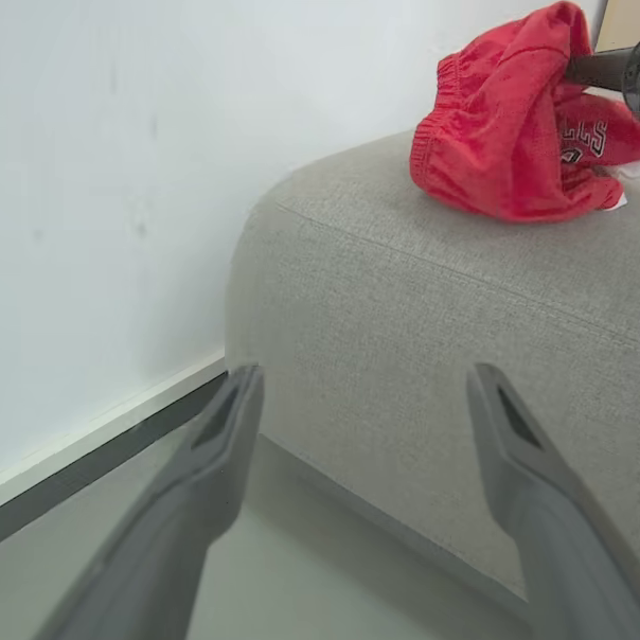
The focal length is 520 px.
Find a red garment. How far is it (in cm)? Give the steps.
Pixel: (517, 140)
Endpoints: (427, 191), (591, 94)
Apparent size = √((591 - 427)² + (191 - 94)²) = 191 px
True size ≈ 12.4 cm
Distance from the camera = focal length × true size / apparent size = 520 × 12.4 / 191 = 33.8 cm
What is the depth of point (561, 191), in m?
0.325
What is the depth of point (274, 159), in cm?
59.1
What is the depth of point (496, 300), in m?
0.326
